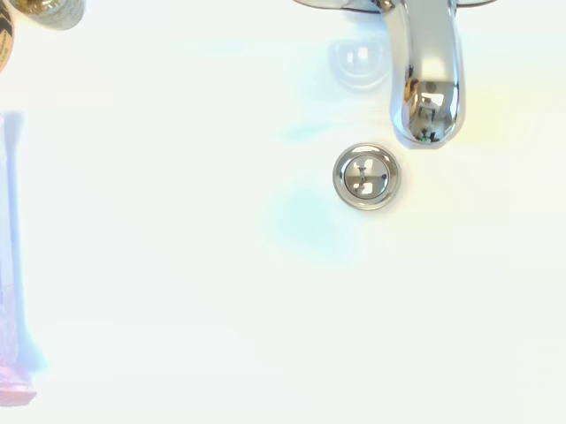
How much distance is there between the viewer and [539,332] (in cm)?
47.7

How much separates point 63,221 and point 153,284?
10.6cm

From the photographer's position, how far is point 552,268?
0.48 metres

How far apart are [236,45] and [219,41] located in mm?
17

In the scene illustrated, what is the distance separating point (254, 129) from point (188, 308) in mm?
180

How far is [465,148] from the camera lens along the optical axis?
1.614 feet

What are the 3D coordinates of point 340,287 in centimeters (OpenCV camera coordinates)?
(4.6, 6.7, 48.8)

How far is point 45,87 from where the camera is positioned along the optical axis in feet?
1.71

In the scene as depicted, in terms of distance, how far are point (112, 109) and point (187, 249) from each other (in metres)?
0.15

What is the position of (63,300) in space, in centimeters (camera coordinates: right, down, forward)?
(-21.2, 8.0, 49.8)

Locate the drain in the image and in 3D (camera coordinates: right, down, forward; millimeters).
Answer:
(367, 177), at (71, -35, 489)

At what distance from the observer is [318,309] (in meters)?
0.49

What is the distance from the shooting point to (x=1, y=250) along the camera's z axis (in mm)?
509

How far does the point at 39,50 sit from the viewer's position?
0.52 metres

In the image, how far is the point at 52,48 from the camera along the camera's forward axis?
52.3 cm
